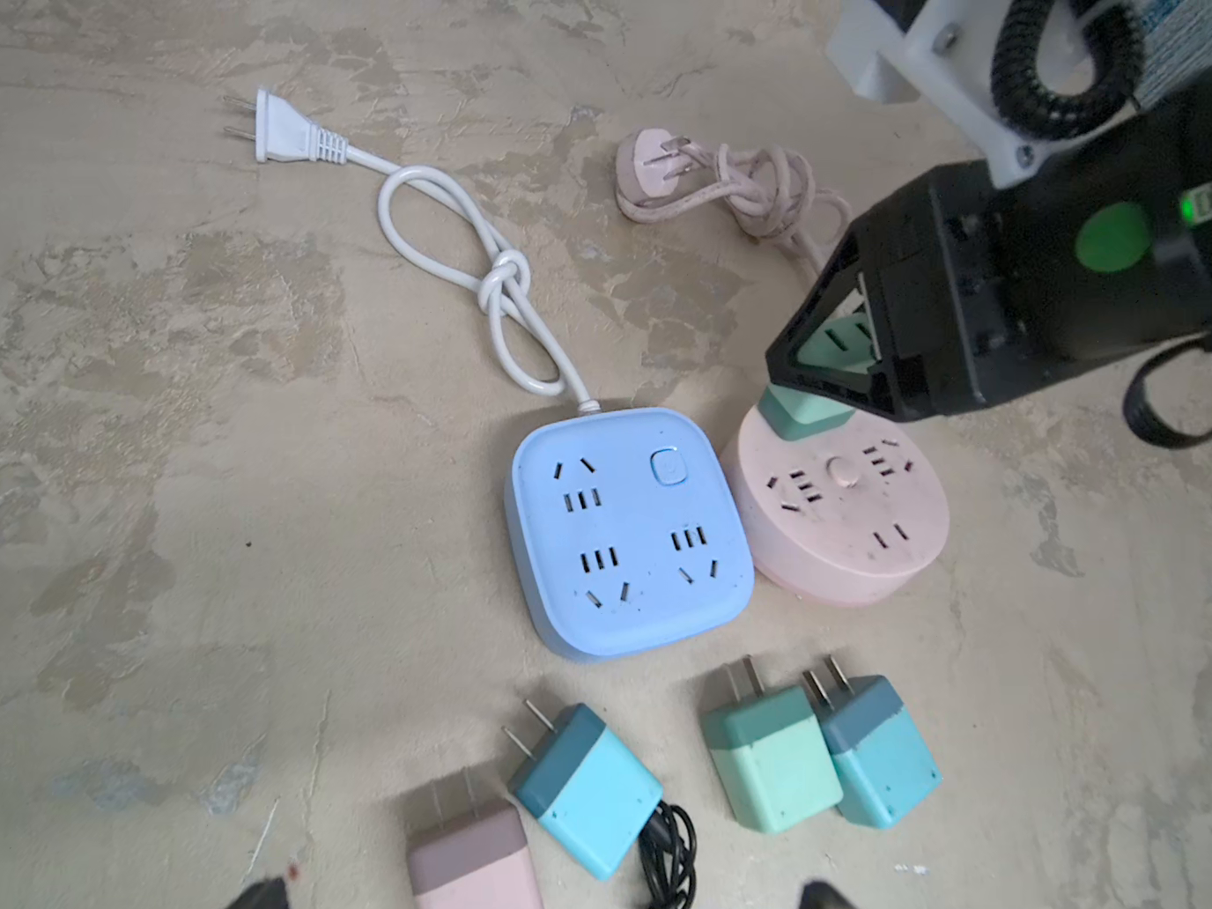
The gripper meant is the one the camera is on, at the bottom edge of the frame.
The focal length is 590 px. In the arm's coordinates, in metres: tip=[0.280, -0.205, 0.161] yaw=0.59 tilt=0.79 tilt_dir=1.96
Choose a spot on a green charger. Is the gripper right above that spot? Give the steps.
Green charger: pixel (760, 772)
Going straight down, the gripper lands at: (465, 766)
Offset right in the image: about 0.115 m
Offset up in the image: about -0.003 m
Image right, in the arm's axes = (cos(yaw), sin(yaw)) = (cos(0.59), sin(0.59)) = (0.831, 0.556)
Image up, in the arm's axes = (-sin(yaw), cos(yaw)) = (-0.556, 0.831)
Move = offset right * image right + offset up * image up = 0.115 * (0.831, 0.556) + (-0.003) * (-0.556, 0.831) = (0.097, 0.061) m
Goal = tip + move = (0.280, -0.205) + (0.097, 0.061) = (0.377, -0.144) m
Distance to move = sqrt(0.097^2 + 0.061^2) = 0.115 m
Lined up (within 0.02 m)? 0.115 >= 0.02, so no
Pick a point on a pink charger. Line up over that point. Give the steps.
Pink charger: pixel (476, 905)
Going straight down, the gripper lands at: (465, 766)
Offset right in the image: about 0.003 m
Offset up in the image: about -0.038 m
Image right, in the arm's axes = (cos(yaw), sin(yaw)) = (cos(0.59), sin(0.59)) = (0.831, 0.556)
Image up, in the arm's axes = (-sin(yaw), cos(yaw)) = (-0.556, 0.831)
Move = offset right * image right + offset up * image up = 0.003 * (0.831, 0.556) + (-0.038) * (-0.556, 0.831) = (0.024, -0.030) m
Goal = tip + move = (0.280, -0.205) + (0.024, -0.030) = (0.304, -0.235) m
Distance to move = sqrt(0.024^2 + (-0.030)^2) = 0.038 m
Lined up to begin with (within 0.02 m)? 0.038 >= 0.02, so no
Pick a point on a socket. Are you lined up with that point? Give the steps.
Socket: pixel (844, 521)
Going straight down, the gripper lands at: (465, 766)
Offset right in the image: about 0.171 m
Offset up in the image: about 0.097 m
Image right, in the arm's axes = (cos(yaw), sin(yaw)) = (cos(0.59), sin(0.59)) = (0.831, 0.556)
Image up, in the arm's axes = (-sin(yaw), cos(yaw)) = (-0.556, 0.831)
Move = offset right * image right + offset up * image up = 0.171 * (0.831, 0.556) + 0.097 * (-0.556, 0.831) = (0.088, 0.176) m
Goal = tip + move = (0.280, -0.205) + (0.088, 0.176) = (0.368, -0.029) m
Distance to move = sqrt(0.088^2 + 0.176^2) = 0.197 m
Lined up (within 0.02 m)? 0.197 >= 0.02, so no
